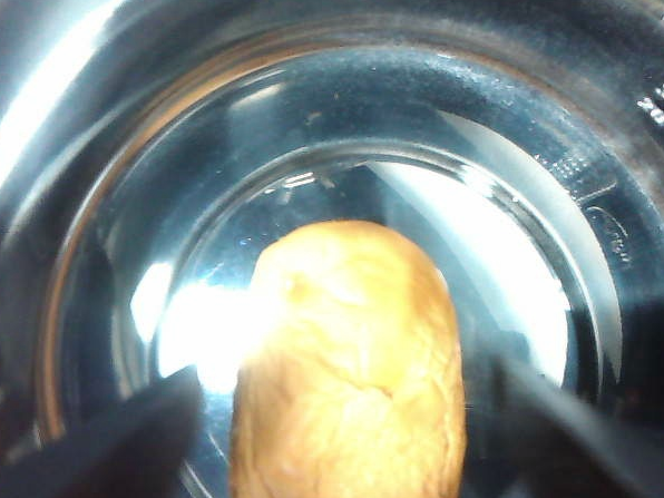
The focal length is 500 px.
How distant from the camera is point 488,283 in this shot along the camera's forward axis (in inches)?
5.55

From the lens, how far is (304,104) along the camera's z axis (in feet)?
0.446

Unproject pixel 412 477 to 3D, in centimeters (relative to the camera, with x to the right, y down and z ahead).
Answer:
(1.5, 4.2, 9.2)

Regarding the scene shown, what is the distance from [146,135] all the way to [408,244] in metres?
0.071

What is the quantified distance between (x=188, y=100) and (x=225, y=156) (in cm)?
1.9

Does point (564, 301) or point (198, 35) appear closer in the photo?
point (198, 35)

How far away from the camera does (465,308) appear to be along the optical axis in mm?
142

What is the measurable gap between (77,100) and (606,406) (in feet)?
0.484

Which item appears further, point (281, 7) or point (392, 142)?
point (392, 142)

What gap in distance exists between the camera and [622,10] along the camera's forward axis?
9.6 centimetres

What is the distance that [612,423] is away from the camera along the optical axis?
0.292 ft

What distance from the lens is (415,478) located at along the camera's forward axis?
92 millimetres

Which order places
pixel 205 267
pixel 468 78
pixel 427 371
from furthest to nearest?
pixel 205 267 > pixel 468 78 > pixel 427 371

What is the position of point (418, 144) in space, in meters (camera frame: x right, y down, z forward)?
(0.025, -0.030, 0.143)

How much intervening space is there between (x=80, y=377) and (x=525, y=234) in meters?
0.130

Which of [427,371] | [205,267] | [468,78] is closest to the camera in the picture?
[427,371]

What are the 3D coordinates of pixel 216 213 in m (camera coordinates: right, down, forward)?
(-0.034, -0.011, 0.151)

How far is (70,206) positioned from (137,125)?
2.6 cm

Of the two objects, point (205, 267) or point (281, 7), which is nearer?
point (281, 7)

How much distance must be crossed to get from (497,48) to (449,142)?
2.9cm

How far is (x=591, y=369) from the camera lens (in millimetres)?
136

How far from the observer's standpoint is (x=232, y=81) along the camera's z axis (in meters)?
0.127

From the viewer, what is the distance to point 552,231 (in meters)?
0.137
